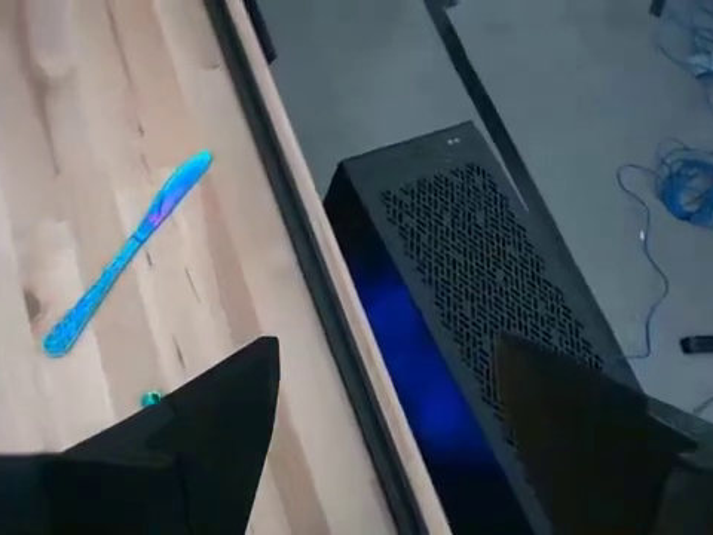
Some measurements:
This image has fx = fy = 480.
- If I'm looking through this camera, how far away is pixel (309, 119)? Tell me briefly.
- From the viewpoint of this photo, pixel (309, 119) is 1.39 m away.
- Report the depth value at pixel (106, 106). Tell me briefly.
- Measured from the camera, pixel (106, 106) is 0.46 m away.
- Distance to pixel (648, 303) exceeds distance to pixel (389, 357) by how much? Tell me briefly.
- Behind pixel (389, 357), at a greater camera distance, sits pixel (648, 303), by 0.74 m.
- Looking at this photo, would you say pixel (618, 37) is nearer to the camera than pixel (361, 122)?
- nope
